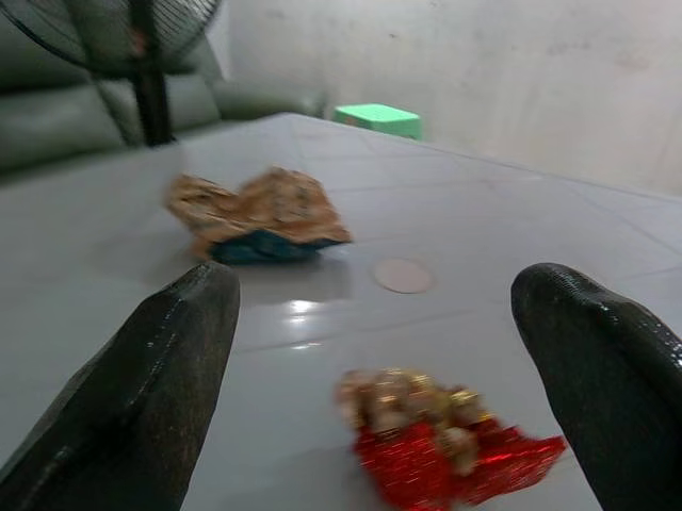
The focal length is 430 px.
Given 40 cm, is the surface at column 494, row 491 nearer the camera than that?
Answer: yes
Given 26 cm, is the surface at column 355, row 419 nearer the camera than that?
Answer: yes
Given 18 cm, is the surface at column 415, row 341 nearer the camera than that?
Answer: no
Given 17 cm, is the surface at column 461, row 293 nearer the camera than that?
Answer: no
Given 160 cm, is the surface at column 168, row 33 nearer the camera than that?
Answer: yes
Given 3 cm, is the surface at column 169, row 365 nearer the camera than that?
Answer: no
